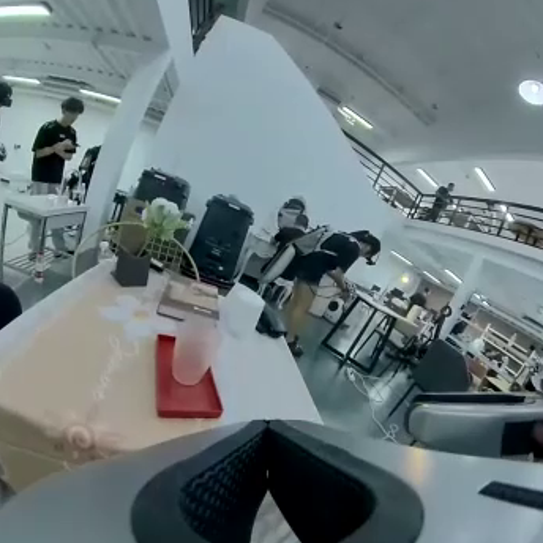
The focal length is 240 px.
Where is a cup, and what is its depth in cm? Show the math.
Position in the image: (196, 340)
Endpoints: (191, 384), (200, 318)
Span in the image = √((200 - 191)² + (384 - 318)²) = 67 px
True span ≈ 11.7 cm
Distance = focal length · true span / span in the image = 240 · 11.7 / 67 = 41.9 cm
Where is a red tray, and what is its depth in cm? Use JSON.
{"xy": [176, 398], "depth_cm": 35.9}
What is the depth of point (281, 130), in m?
2.978
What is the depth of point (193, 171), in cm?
290.2
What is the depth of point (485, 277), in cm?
363.0
